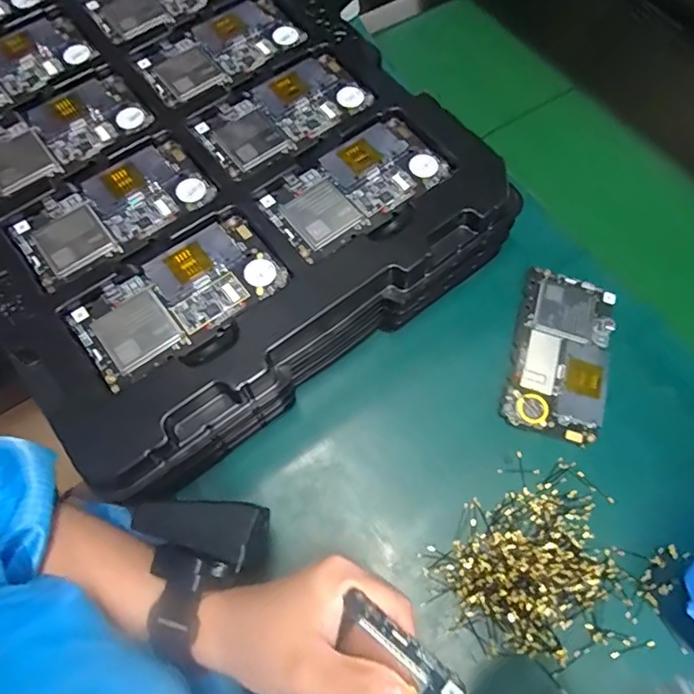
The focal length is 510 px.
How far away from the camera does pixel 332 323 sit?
1.072 ft

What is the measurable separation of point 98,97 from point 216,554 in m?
0.337

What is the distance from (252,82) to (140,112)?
0.285ft

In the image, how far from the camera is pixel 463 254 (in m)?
0.357

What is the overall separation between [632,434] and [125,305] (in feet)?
1.136

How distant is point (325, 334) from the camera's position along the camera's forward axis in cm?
32.8

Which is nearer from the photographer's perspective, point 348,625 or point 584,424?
point 348,625

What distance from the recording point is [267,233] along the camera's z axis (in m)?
0.342

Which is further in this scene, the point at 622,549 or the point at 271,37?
the point at 271,37

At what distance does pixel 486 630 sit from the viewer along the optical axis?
0.301 m

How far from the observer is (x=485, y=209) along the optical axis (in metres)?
0.339

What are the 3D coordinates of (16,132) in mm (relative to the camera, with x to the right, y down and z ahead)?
(-239, -155, 371)

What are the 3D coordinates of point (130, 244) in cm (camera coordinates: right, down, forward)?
(-14.3, -6.8, 33.8)

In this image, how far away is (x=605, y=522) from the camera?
32.7cm

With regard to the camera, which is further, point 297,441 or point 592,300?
point 592,300

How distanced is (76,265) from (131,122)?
125 mm

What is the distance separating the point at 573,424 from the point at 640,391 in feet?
0.191

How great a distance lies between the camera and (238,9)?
0.417 m

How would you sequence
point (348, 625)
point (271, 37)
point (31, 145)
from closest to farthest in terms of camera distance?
point (348, 625) → point (31, 145) → point (271, 37)

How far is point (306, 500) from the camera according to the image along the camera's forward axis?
13.03 inches

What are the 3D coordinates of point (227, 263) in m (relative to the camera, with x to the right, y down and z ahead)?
(-0.077, -0.054, 0.330)

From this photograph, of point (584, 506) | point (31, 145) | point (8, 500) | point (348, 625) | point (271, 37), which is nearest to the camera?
point (348, 625)

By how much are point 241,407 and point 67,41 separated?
33.5 centimetres
